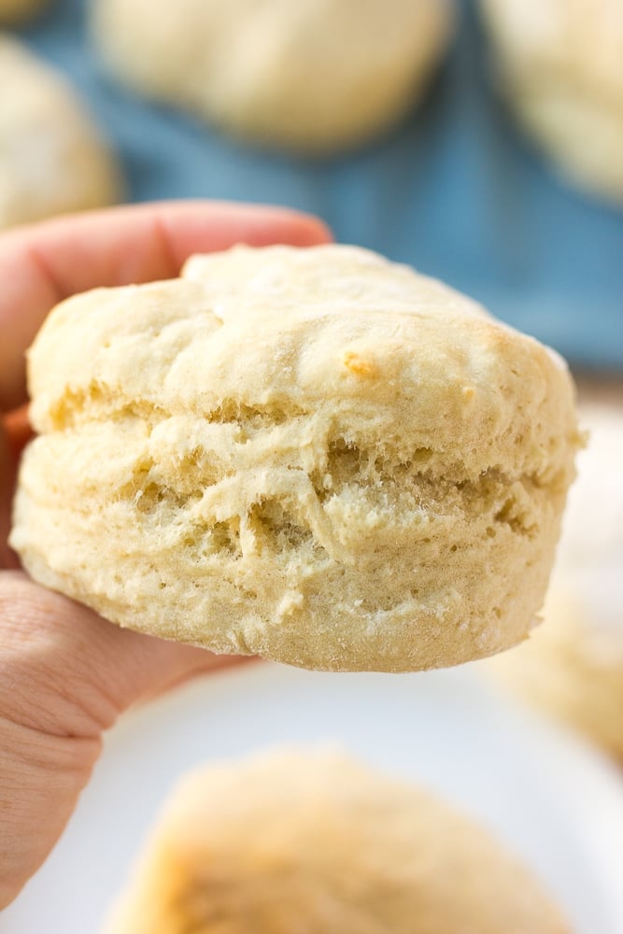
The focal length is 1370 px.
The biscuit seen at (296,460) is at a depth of 0.169 meters.
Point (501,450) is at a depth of 0.174 meters.
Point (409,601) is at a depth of 0.171 meters.
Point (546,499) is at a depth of 0.187 meters.
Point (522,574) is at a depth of 0.182 meters.
